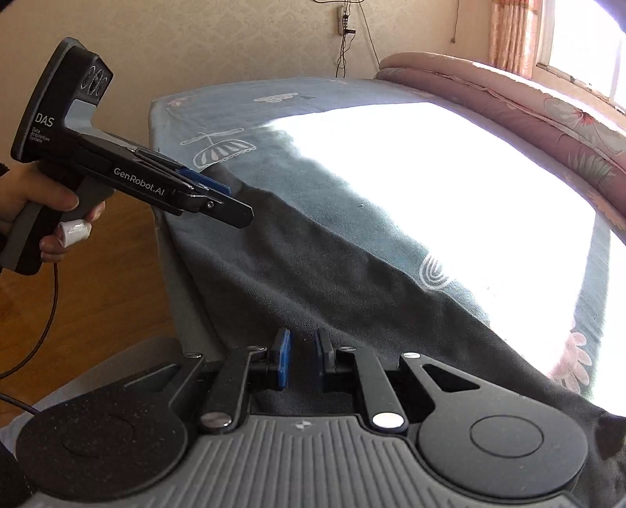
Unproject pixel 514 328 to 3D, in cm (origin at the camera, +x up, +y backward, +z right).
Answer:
(-5.2, -20.4, 18.5)

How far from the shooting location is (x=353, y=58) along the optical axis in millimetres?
1475

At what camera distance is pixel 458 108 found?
2.584 feet

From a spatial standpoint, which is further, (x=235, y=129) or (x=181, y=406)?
(x=235, y=129)

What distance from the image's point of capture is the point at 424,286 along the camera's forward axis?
0.237 meters

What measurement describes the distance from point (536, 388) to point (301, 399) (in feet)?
0.563

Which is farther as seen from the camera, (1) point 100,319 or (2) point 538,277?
(1) point 100,319

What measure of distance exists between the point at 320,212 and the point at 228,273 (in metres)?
0.131

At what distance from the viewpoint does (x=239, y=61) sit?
1219mm

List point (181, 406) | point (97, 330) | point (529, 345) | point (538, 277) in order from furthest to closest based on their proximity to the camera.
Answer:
point (97, 330), point (538, 277), point (529, 345), point (181, 406)

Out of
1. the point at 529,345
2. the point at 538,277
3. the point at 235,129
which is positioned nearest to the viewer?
the point at 529,345

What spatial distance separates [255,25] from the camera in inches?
43.49

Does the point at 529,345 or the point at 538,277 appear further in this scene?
the point at 538,277

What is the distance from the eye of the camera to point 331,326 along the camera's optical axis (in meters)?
0.200

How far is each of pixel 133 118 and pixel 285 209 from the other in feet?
4.561

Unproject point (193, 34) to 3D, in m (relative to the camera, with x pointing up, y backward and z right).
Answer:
(1.144, -1.002, -0.538)

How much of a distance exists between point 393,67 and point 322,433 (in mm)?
1509

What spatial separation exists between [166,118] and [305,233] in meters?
0.599

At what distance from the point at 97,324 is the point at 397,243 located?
2.756 feet

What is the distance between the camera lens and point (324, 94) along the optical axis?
0.730m

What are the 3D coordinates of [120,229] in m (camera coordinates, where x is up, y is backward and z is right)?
(0.161, -0.996, -0.734)

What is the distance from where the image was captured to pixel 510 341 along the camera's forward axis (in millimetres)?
195

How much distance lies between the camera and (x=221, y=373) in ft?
0.253
